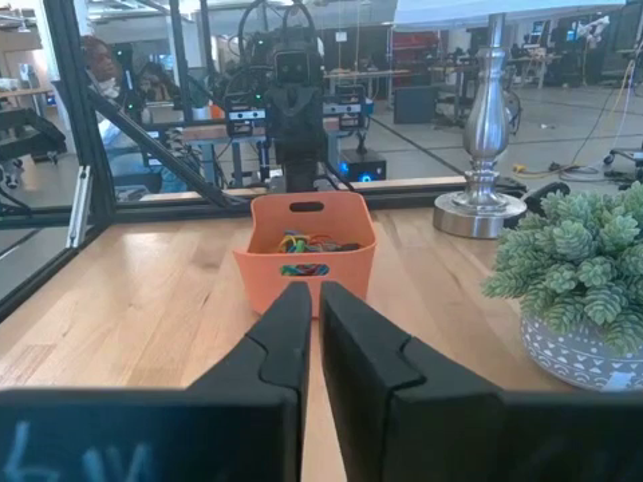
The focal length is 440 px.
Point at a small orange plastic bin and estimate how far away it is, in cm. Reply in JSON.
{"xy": [312, 213], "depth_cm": 58.4}
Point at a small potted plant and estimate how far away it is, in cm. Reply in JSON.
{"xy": [598, 263], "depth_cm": 27.5}
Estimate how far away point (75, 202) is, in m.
0.708
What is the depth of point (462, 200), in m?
0.653
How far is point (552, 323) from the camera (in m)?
0.286
